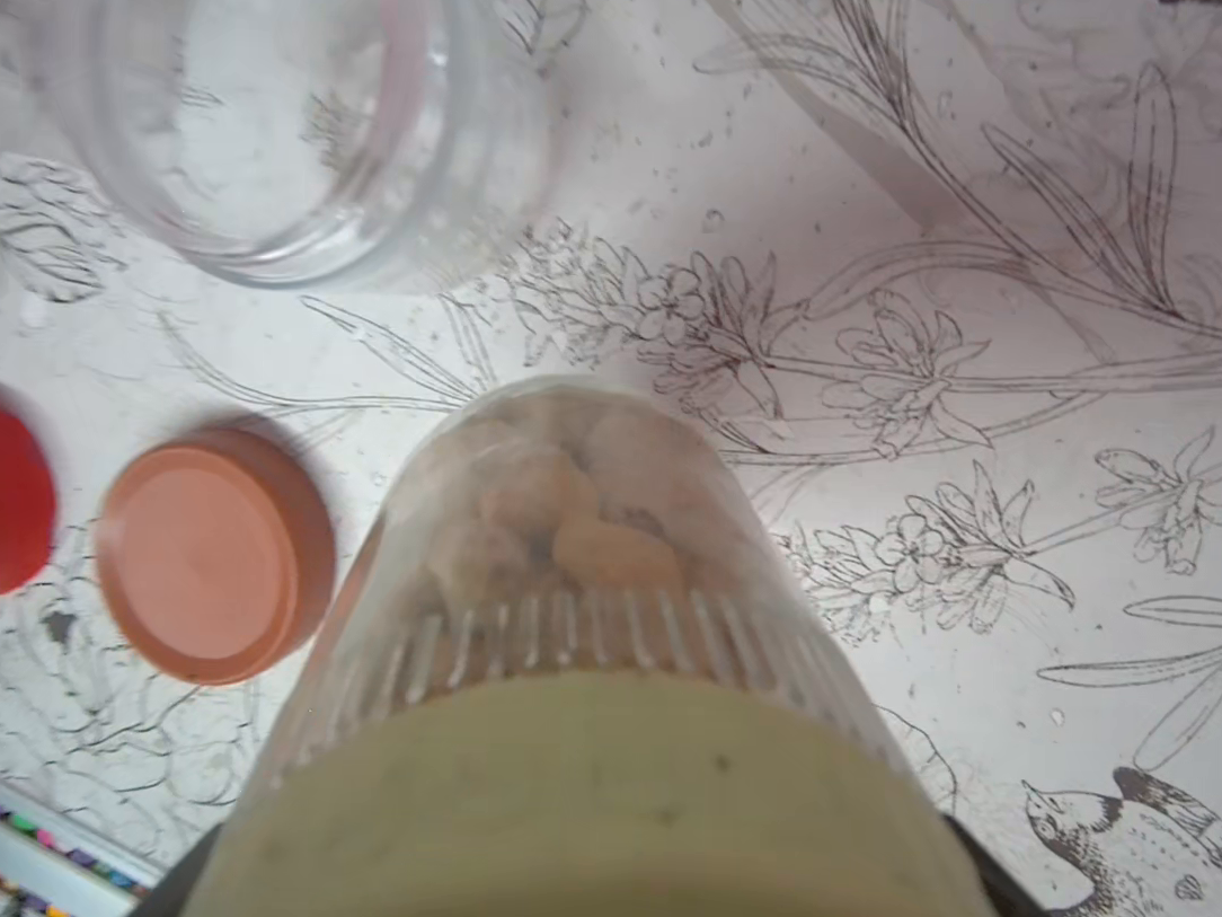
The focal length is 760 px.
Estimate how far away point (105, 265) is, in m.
0.275
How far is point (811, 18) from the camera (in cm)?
21.8
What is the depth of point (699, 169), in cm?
22.9
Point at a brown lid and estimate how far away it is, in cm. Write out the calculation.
Position in the image: (217, 532)
Edges: (177, 441), (255, 674)
Size in pixels = √((255 - 177)² + (674 - 441)²) = 246 px
True size ≈ 7.9 cm
Depth = focal length · true size / size in pixels = 760 · 7.9 / 246 = 24.4 cm
